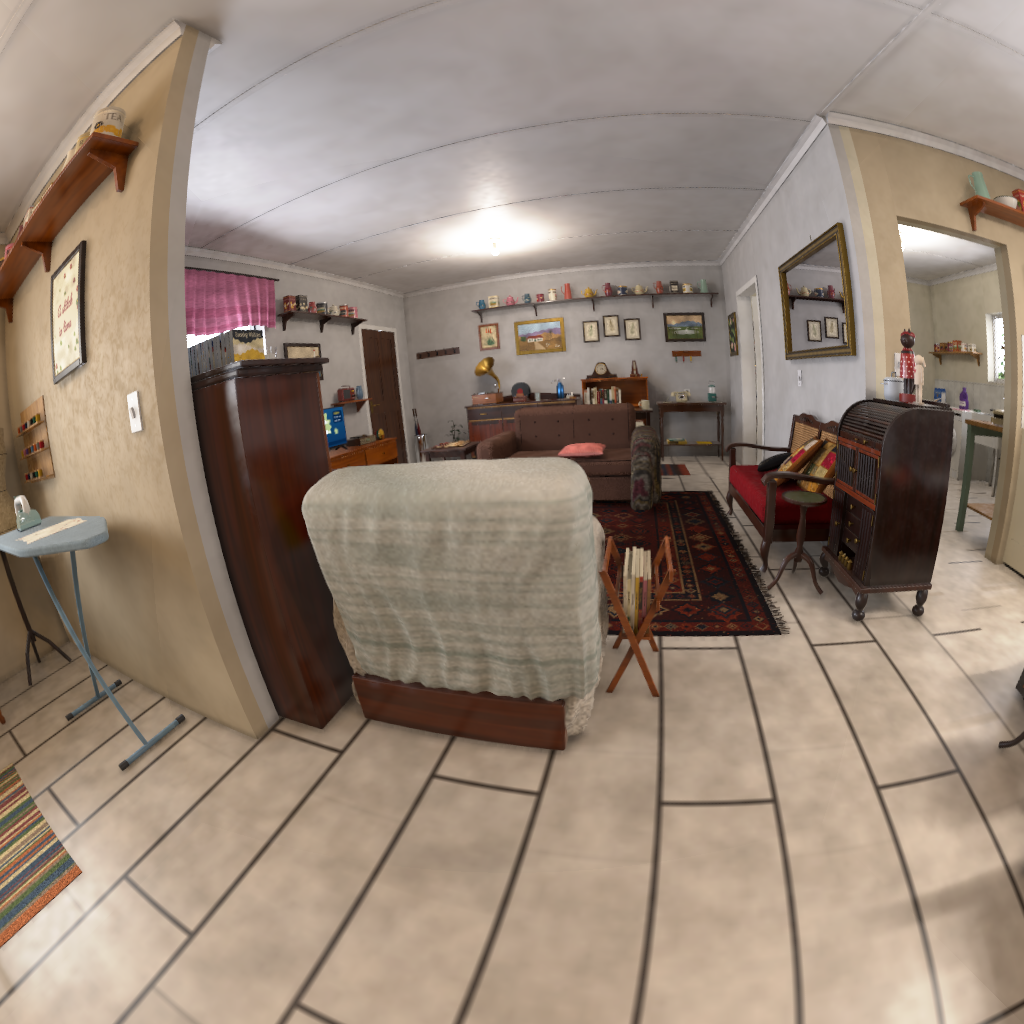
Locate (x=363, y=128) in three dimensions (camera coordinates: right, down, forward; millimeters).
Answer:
(-812, -2096, 1801)

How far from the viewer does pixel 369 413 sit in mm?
5652

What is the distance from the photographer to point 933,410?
135.6 centimetres

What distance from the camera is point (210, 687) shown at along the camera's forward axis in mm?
1357

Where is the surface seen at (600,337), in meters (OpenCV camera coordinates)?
(1.191, -2.348, 5.803)

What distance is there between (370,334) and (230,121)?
4257 millimetres

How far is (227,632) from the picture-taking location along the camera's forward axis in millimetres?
1301

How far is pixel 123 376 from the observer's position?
3.477ft

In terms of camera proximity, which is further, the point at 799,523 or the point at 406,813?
the point at 799,523

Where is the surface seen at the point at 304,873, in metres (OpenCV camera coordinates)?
(-0.544, 0.947, 0.854)

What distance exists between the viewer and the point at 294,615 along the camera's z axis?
1.36 metres

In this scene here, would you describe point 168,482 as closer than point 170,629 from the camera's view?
Yes

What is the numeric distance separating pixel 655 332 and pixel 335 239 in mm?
4104

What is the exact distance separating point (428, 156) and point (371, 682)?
295.4 centimetres

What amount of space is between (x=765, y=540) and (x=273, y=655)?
7.884ft

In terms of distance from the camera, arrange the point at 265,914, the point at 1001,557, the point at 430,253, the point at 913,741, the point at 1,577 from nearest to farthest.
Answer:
1. the point at 265,914
2. the point at 913,741
3. the point at 1,577
4. the point at 1001,557
5. the point at 430,253

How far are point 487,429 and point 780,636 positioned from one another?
4.92 metres

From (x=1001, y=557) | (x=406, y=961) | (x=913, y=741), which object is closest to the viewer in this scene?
(x=406, y=961)

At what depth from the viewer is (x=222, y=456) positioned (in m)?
1.20

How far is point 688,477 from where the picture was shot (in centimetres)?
474.2

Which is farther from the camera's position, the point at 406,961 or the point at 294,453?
the point at 294,453

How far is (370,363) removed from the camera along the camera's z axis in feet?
18.50

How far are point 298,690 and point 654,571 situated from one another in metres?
1.38
